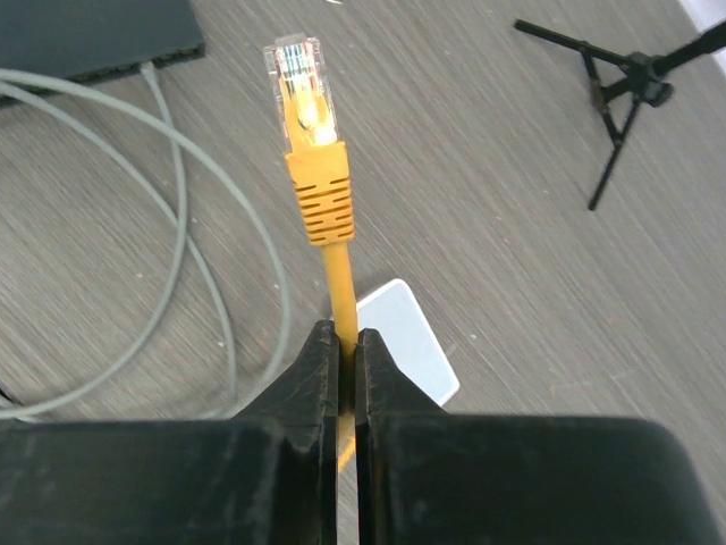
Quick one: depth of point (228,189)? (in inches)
14.5 in
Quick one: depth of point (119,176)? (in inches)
13.9 in
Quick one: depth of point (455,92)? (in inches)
17.1 in
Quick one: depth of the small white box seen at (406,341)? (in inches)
15.5 in
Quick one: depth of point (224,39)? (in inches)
15.0 in
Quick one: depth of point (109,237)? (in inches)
13.8 in
